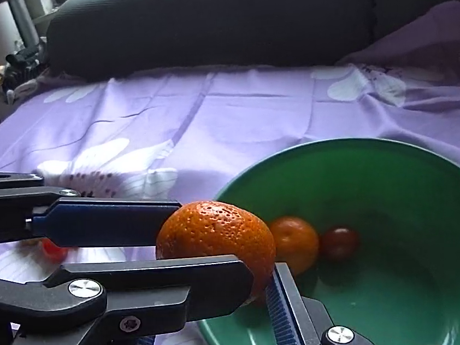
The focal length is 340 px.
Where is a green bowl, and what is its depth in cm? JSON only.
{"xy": [436, 272], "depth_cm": 20.8}
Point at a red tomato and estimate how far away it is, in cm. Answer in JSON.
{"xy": [340, 243], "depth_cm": 23.7}
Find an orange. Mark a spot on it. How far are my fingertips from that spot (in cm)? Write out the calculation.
Where the fingertips would meet: pixel (217, 278), depth ≈ 12.9 cm
Orange: pixel (206, 228), depth ≈ 10.1 cm
Forward = object depth - fingertip depth = 10.1 - 12.9 = -2.8 cm
Right of the fingertips ≈ -0.4 cm
Down from the fingertips ≈ -2.4 cm
Straight-line distance = sqrt(forward^2 + right^2 + down^2) = sqrt((-2.8)^2 + (-0.4)^2 + (-2.4)^2) = 3.7 cm
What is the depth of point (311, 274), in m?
0.244
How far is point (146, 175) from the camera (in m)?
0.339
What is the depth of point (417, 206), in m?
0.229
